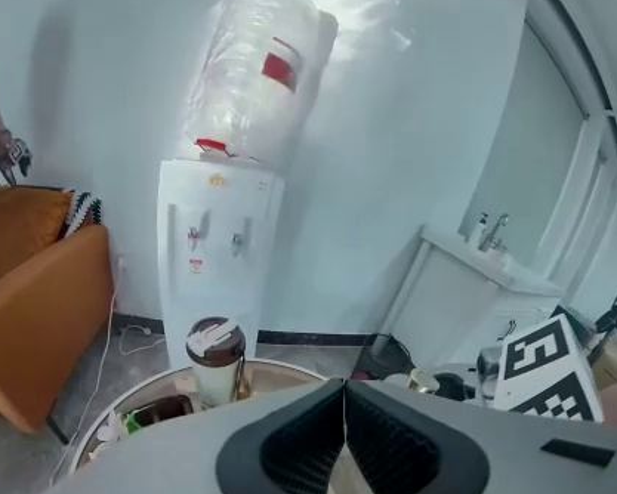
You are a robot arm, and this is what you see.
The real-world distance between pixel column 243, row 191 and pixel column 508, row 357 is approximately 56.5 cm.
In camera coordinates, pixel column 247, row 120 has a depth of 52.2 cm.
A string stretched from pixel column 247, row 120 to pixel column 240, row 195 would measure 18.9 cm.
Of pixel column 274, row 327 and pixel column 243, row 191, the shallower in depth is pixel column 243, row 191.
